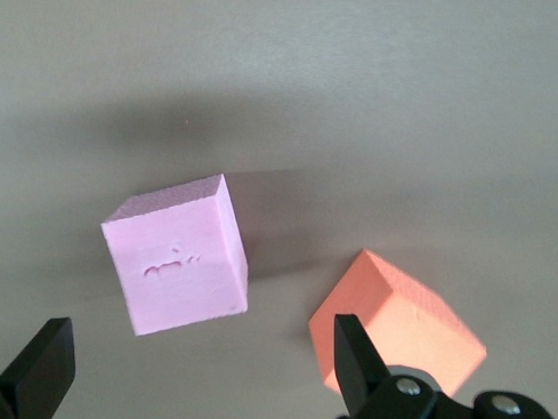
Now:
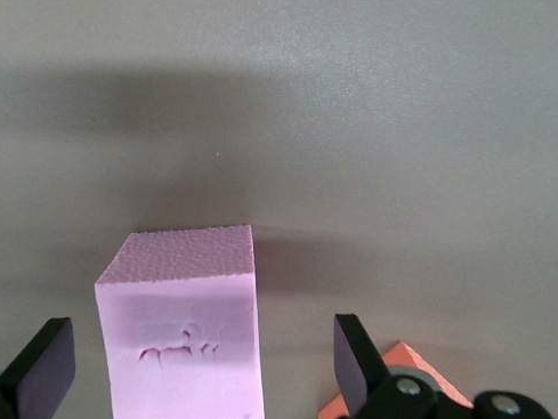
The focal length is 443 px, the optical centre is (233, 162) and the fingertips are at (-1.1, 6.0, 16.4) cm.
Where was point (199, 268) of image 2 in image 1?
[177, 201]
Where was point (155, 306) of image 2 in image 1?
[148, 233]
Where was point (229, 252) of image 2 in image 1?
[202, 190]
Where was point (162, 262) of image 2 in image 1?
[152, 204]
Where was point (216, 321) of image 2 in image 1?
[195, 237]
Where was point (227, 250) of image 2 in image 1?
[201, 189]
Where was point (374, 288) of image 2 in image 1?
[334, 207]
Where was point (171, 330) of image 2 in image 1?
[163, 250]
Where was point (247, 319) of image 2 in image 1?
[217, 231]
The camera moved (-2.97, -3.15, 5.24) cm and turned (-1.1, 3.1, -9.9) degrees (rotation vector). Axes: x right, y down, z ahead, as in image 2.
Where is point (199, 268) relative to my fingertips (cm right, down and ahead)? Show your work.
Same point in image 1: (177, 201)
Lens distortion: small
Corrected for the turn = (177, 201) rotated by (1.1, -3.1, 9.9) degrees = (147, 180)
Parallax in y = 180 - 268 = -88 px
Pixels from centre = 180 - 162 = 18 px
Depth = (focal length * move down - pixels from centre * move ahead) / parallax = (443 * (-3.15) - 18 * 5.24) / (-88) = (-1395.45 - 94.32) / (-88) = -1489.77 / (-88) = 16.9 cm
Right of the camera = (x - centre x) * depth / focal length = (199 - 233) * 16.9 / 443 = -1.3 cm
Down from the camera = (y - centre y) * depth / focal length = (268 - 162) * 16.9 / 443 = 4.0 cm
From the fingertips = (right, down, depth) - fingertips = (-1.3, 4.0, 16.9) - (-1.1, 6.0, 16.4) = (-0.2, -2.0, 0.5) cm
Between the fingers? no
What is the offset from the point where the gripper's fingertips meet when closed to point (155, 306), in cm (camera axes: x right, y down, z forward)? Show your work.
Same point in image 1: (148, 233)
Lens distortion: small
Corrected for the turn = (148, 233) rotated by (1.1, -3.1, 9.9) degrees = (113, 207)
Parallax in y = 207 - 306 = -99 px
Pixels from centre = 207 - 162 = 45 px
Depth = (focal length * move down - pixels from centre * move ahead) / parallax = (443 * (-3.15) - 45 * 5.24) / (-99) = (-1395.45 - 235.8) / (-99) = -1631.25 / (-99) = 16.5 cm
Right of the camera = (x - centre x) * depth / focal length = (155 - 233) * 16.5 / 443 = -2.9 cm
Down from the camera = (y - centre y) * depth / focal length = (306 - 162) * 16.5 / 443 = 5.4 cm
From the fingertips = (right, down, depth) - fingertips = (-2.9, 5.4, 16.5) - (-1.1, 6.0, 16.4) = (-1.8, -0.6, 0.1) cm
Between the fingers? yes
